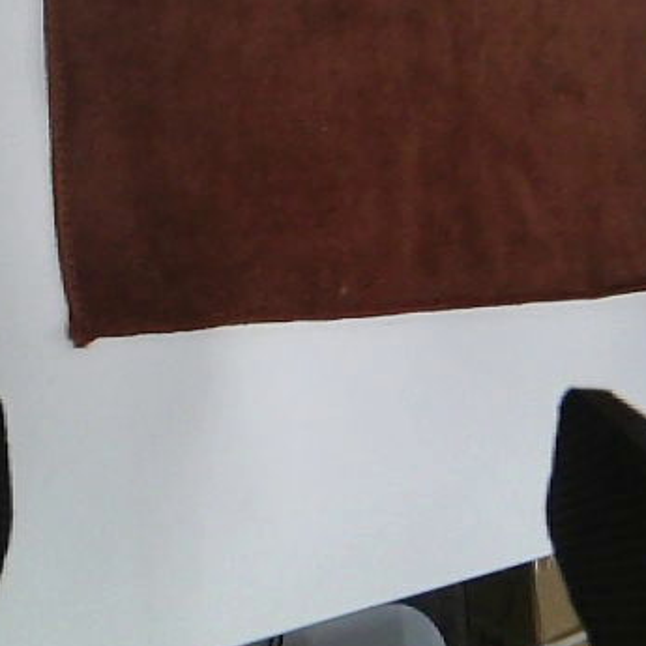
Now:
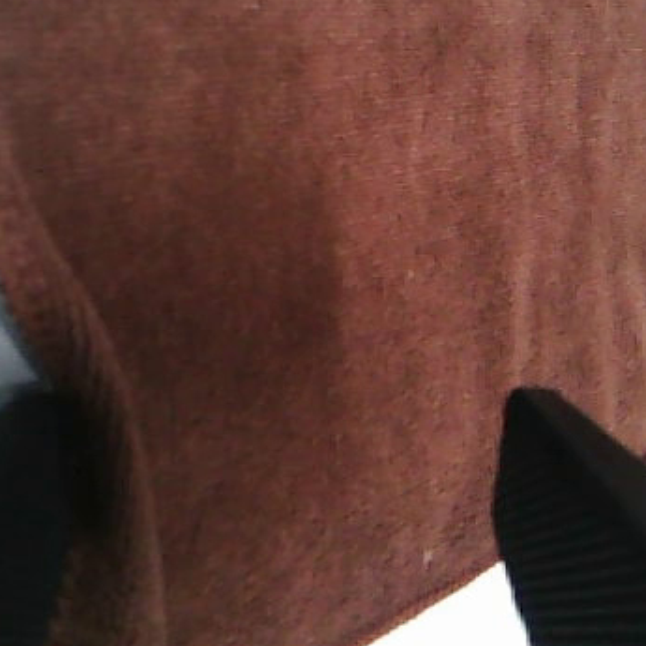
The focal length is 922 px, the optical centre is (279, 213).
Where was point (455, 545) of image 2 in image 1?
[364, 290]
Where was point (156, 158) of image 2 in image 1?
[167, 44]
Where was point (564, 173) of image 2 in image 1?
[443, 95]
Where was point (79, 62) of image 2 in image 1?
out of view
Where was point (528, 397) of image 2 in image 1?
on the gripper
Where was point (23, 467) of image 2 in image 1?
on the gripper
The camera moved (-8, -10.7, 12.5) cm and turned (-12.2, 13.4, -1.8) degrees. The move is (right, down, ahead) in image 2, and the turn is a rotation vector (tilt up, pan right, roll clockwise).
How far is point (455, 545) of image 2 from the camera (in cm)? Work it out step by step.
Same point in image 1: (364, 290)
Lens distortion: small
Corrected for the turn = (364, 290) rotated by (12.2, -13.4, 1.8) degrees = (147, 91)
Shift in y = 91 − 545 = -454 px
Pixels from centre = 91 − 213 = -122 px
Depth = (focal length × move down − pixels from centre × move ahead) / shift = (922 × (-10.7) − (-122) × 12.5) / (-454) = (-9865.4 − (-1525)) / (-454) = -8340.4 / (-454) = 18.4 cm
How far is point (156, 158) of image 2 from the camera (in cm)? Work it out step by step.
Same point in image 1: (167, 44)
Lens distortion: small
Corrected for the turn = (167, 44) rotated by (12.2, -13.4, 1.8) degrees = (-70, -197)
Shift in y = -197 − 158 = -355 px
Pixels from centre = -197 − 213 = -410 px
Depth = (focal length × move down − pixels from centre × move ahead) / shift = (922 × (-10.7) − (-410) × 12.5) / (-355) = (-9865.4 − (-5125)) / (-355) = -4740.4 / (-355) = 13.4 cm
